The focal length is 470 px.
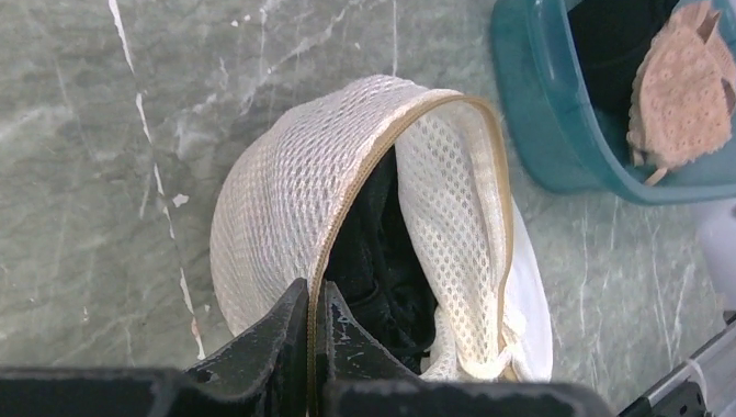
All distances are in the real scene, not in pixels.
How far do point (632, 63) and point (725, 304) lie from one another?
355 millimetres

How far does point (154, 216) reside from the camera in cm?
24.3

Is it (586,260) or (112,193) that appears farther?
(586,260)

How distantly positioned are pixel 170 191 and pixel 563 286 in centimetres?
33.7

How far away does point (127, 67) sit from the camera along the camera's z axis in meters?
0.253

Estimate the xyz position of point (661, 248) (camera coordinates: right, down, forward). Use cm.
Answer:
(32.1, 4.5, 53.7)

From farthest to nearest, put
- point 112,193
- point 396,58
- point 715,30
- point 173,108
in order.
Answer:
point 715,30 → point 396,58 → point 173,108 → point 112,193

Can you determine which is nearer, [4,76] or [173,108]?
[4,76]

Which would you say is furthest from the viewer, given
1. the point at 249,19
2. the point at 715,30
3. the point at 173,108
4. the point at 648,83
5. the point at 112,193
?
the point at 715,30

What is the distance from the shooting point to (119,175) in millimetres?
238

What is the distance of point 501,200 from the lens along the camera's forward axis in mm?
221

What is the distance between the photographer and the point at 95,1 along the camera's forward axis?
0.825ft

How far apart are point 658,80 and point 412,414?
0.564m

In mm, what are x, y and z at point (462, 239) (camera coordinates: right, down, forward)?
(45, 15, 232)

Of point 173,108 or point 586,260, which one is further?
point 586,260

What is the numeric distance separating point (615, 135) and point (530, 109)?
0.595 ft

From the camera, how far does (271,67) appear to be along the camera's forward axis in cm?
30.6

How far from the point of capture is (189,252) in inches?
9.79

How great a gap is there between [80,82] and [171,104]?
46 millimetres

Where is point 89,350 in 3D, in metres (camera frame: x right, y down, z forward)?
(-0.133, 0.067, 0.212)

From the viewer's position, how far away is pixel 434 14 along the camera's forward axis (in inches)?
16.11

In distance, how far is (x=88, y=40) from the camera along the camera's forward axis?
24.5 cm

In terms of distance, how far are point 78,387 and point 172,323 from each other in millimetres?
224
